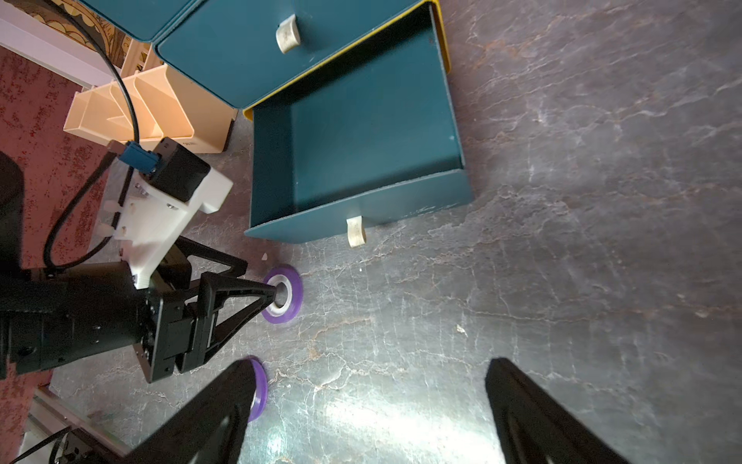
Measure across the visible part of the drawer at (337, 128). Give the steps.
Actual span: about 18.9 cm
Endpoints: (254, 145), (451, 105)
Span in pixels = sqrt((451 - 254)^2 + (145 - 105)^2) = 201 px
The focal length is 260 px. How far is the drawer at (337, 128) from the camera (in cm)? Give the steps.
Depth = focal length * actual span / span in pixels = 260 * 18.9 / 201 = 24.4 cm
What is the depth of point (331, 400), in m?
0.229
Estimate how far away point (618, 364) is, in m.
0.153
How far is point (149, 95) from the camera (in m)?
0.359
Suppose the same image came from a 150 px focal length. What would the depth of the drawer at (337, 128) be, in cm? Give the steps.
Depth = focal length * actual span / span in pixels = 150 * 18.9 / 201 = 14.1 cm
